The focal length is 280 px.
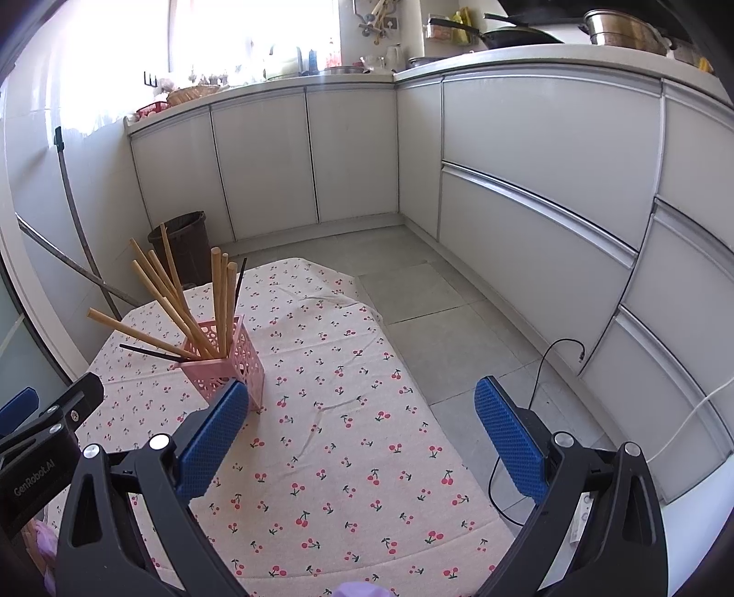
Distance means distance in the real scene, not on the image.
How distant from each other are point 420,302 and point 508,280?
0.988 feet

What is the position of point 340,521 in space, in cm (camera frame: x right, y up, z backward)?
(-2.0, -21.0, -21.3)

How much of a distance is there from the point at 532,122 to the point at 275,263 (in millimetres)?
681

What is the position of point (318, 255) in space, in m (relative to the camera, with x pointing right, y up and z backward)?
(-0.190, 0.209, -1.211)

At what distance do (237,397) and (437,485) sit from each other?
24.3cm

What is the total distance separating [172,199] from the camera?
0.982m

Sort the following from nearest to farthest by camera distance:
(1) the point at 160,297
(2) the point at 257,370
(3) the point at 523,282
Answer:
(1) the point at 160,297
(2) the point at 257,370
(3) the point at 523,282

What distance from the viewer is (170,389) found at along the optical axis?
0.344m

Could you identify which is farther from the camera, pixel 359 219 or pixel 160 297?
pixel 359 219

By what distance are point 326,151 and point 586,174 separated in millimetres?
1013

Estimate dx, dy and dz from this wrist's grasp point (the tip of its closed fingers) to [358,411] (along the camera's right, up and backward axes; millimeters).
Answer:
(-6, -92, -190)

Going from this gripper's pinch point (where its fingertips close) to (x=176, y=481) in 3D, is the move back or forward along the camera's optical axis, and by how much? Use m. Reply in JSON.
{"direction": "back", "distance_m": 0.080}

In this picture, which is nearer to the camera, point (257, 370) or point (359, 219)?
point (257, 370)

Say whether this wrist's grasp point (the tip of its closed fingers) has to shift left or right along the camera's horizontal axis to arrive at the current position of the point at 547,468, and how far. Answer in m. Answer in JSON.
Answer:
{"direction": "right", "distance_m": 0.048}

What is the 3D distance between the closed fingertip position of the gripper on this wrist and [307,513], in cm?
20.1

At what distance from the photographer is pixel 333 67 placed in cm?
99.9

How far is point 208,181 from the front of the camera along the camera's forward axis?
3.282 feet

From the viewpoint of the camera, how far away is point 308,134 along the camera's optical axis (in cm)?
102.4

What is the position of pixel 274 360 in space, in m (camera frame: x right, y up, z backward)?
(-0.127, -0.082, -0.392)

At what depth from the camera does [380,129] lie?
1.089 metres

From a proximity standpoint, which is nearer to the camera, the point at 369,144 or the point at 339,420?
the point at 339,420

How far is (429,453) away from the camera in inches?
10.57

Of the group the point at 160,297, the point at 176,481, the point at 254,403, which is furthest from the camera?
the point at 254,403

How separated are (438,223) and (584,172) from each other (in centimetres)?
66.6

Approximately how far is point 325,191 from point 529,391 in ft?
3.644

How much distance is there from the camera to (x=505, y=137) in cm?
55.6

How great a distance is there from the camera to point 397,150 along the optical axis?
1.167 metres
